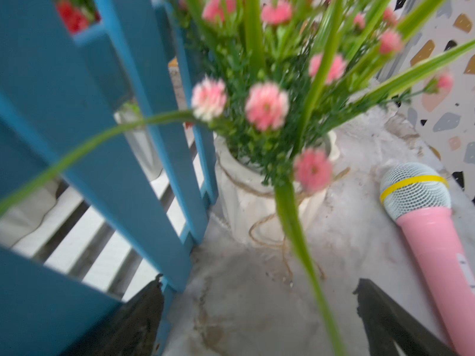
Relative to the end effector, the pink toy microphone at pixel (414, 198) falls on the right.
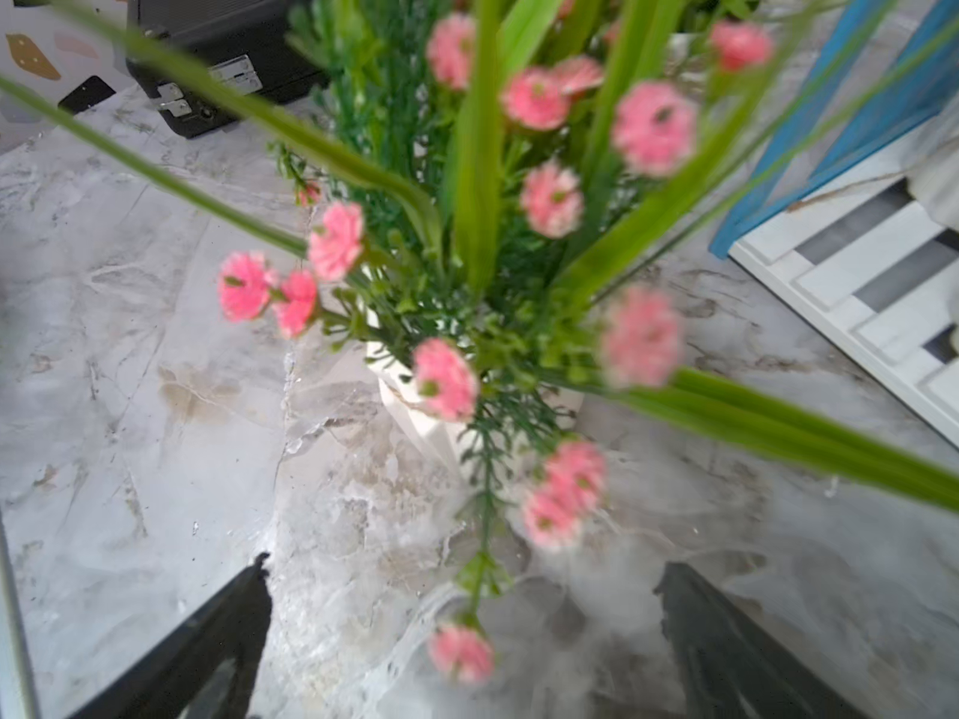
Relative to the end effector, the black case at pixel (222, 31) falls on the left.
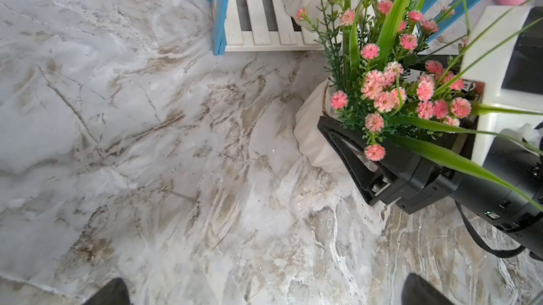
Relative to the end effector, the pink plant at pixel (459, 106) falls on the right.
